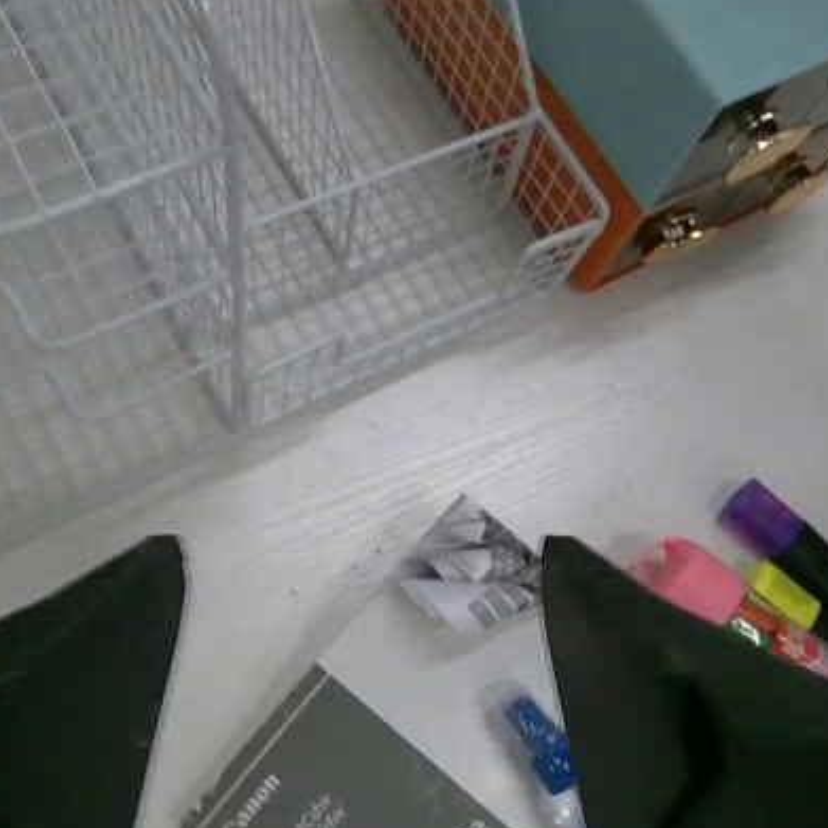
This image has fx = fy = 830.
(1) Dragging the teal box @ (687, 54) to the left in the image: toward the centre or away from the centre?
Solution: Toward the centre
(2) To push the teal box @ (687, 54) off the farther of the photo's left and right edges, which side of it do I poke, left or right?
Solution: Right
